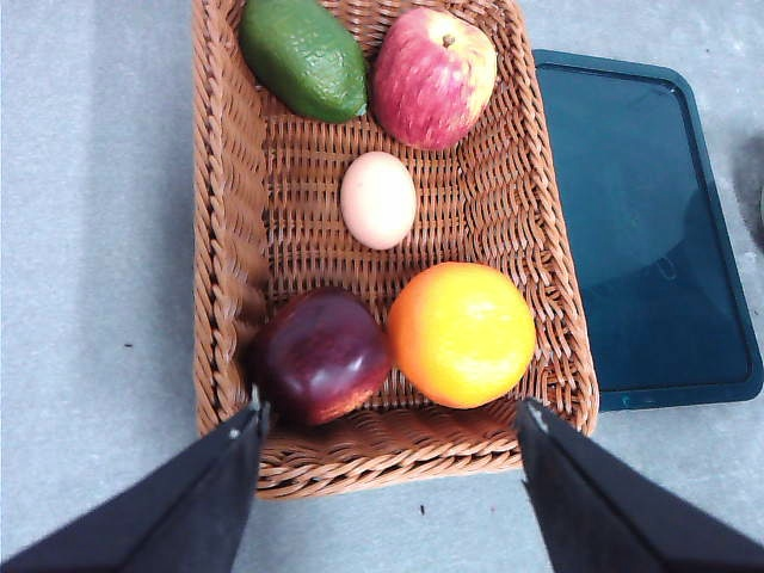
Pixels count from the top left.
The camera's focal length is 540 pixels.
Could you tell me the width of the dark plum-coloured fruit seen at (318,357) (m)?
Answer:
Approximately 0.062 m
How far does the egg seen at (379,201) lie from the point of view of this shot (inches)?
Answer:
Approximately 11.8 in
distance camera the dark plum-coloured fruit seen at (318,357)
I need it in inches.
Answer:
Approximately 9.5 in
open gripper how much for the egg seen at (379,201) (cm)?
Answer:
Approximately 4.3 cm
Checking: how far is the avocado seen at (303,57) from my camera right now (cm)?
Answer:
Approximately 29.6 cm
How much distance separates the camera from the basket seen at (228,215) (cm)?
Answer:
Approximately 25.9 cm
